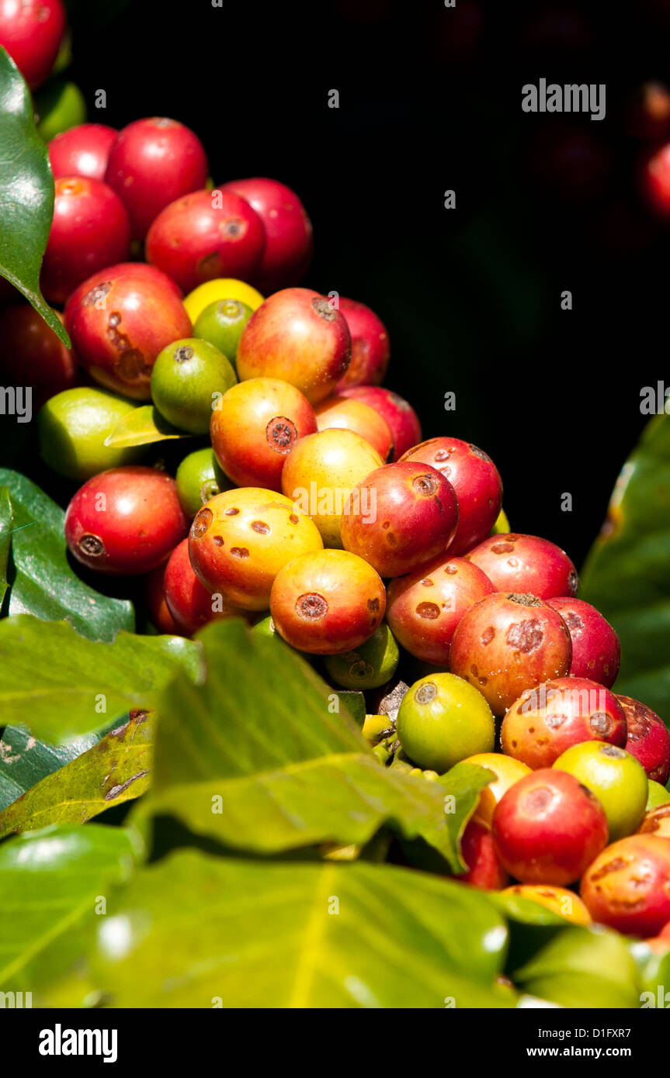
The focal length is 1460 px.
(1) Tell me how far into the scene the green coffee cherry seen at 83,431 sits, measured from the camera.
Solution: 18.8 centimetres
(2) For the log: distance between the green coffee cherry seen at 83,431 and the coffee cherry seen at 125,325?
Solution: 1.5 centimetres
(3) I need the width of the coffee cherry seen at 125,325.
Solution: 1.6 centimetres
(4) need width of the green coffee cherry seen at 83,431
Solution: 1.2 centimetres
